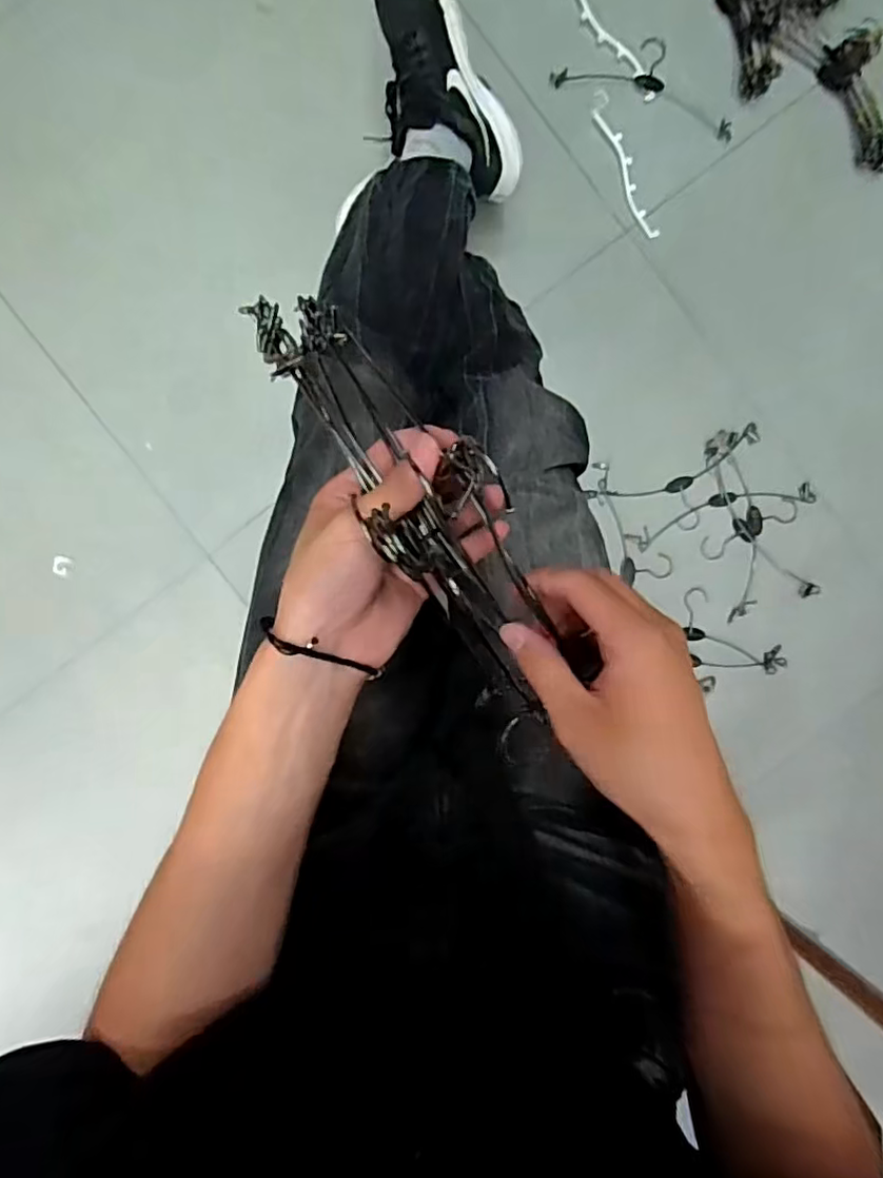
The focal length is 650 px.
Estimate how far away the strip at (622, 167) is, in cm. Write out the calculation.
Endpoints: (599, 111), (650, 240)
Real size ≈ 20.0 cm
Size in the image = √((650 − 599)² + (240 − 111)²) = 139 px
Depth = focal length × real size / size in the image = 650 × 20.0 / 139 = 93.5 cm
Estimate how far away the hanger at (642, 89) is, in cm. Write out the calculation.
Endpoints: (549, 74), (732, 131)
Real size ≈ 27.6 cm
Size in the image = √((732 − 549)² + (131 − 74)²) = 192 px
Depth = focal length × real size / size in the image = 650 × 27.6 / 192 = 93.4 cm
